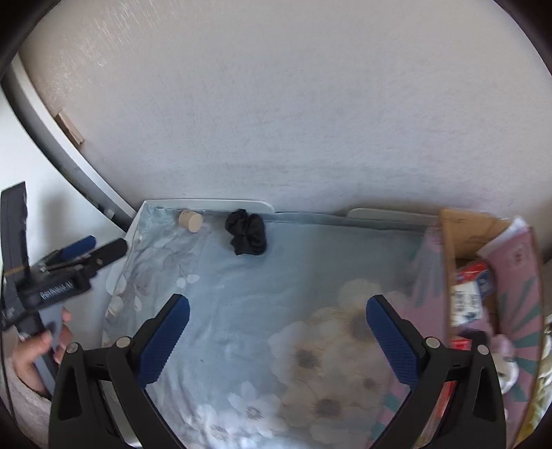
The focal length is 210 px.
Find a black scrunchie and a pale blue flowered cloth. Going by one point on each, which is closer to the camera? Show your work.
Black scrunchie: pixel (246, 228), depth ≈ 27.9 cm
Pale blue flowered cloth: pixel (276, 359), depth ≈ 21.7 cm
Comparison: 21.7 < 27.9
Answer: pale blue flowered cloth
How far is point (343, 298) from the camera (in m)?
0.238
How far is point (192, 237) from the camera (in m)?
0.336
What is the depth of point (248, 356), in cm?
22.4
